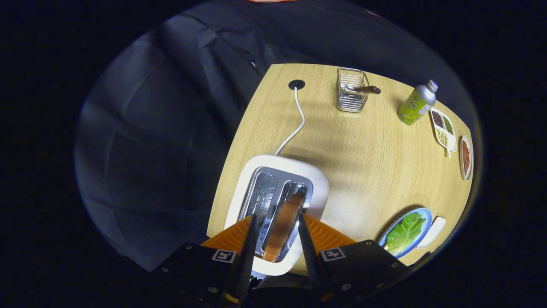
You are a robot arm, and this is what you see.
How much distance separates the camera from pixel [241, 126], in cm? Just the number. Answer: 46.2
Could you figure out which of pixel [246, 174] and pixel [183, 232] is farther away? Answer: pixel [183, 232]
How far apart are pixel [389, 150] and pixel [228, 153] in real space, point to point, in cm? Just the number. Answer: 49.1
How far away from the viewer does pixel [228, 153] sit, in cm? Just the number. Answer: 45.4
